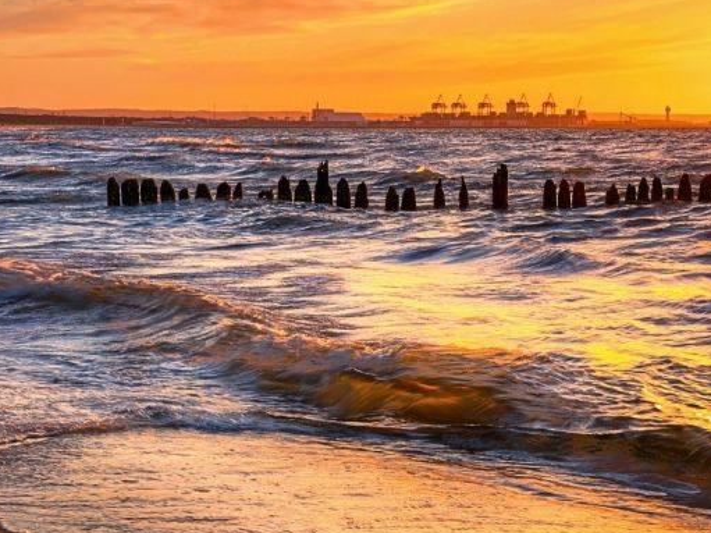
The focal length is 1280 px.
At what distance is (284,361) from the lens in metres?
11.0

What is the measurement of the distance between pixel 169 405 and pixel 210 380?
1185mm

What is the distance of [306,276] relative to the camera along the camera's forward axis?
724 inches

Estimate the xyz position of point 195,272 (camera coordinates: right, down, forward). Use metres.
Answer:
(-2.36, 0.08, 19.10)

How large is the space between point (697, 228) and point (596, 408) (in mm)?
16341

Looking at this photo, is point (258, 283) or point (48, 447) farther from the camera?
point (258, 283)

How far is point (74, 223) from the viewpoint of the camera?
30.8 meters

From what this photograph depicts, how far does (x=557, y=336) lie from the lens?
40.5 feet

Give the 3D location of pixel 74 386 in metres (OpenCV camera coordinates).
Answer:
(-2.19, 0.93, 10.14)

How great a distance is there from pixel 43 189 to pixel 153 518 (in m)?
40.9

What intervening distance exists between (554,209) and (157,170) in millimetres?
35306

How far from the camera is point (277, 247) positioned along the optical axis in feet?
77.8

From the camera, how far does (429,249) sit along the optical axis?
22776mm

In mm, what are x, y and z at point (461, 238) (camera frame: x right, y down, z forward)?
(2034, -534, 24419)

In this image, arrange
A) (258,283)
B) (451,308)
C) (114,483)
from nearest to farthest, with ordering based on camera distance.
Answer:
1. (114,483)
2. (451,308)
3. (258,283)

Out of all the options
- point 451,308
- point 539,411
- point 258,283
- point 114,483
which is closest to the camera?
point 114,483

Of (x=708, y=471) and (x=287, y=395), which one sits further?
(x=287, y=395)

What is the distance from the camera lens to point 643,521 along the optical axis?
6.64 meters

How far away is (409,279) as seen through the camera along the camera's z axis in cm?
1800

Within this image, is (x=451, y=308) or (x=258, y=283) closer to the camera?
(x=451, y=308)

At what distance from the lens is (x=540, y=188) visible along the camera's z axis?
47.0 m

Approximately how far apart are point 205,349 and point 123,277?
19.7 ft

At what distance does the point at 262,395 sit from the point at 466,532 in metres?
3.92
